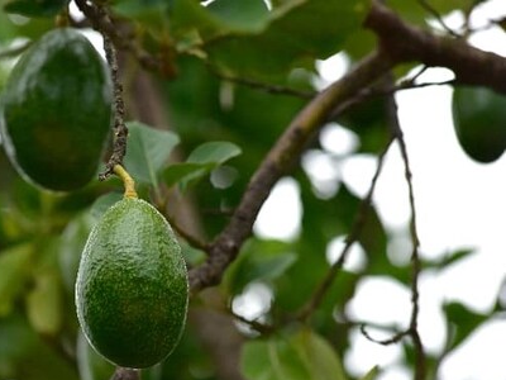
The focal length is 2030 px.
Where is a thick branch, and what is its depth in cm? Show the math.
Pixel: (280, 167)
Edge pixels: (191, 289), (376, 53)
Size in the image = sqrt((376 - 191)^2 + (289 - 53)^2) = 300 px
Real size: about 20.8 cm
Distance from the camera = focal length * real size / size in the image = 2030 * 20.8 / 300 = 140.7 cm
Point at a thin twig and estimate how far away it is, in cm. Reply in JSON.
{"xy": [414, 266], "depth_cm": 139.2}
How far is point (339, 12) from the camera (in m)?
1.339
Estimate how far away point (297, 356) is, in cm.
149.3
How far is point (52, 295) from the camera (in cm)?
174.6
